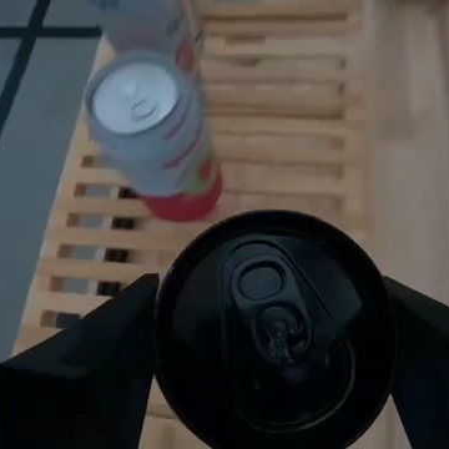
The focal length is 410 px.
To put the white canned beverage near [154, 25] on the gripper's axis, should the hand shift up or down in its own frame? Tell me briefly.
It's up in the gripper's frame.

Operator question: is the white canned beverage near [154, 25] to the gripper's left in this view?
yes

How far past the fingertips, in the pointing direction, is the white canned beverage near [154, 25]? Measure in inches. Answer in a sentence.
Along the tool axis, the white canned beverage near [154, 25] sits beyond the tool tip by 7.0 in.

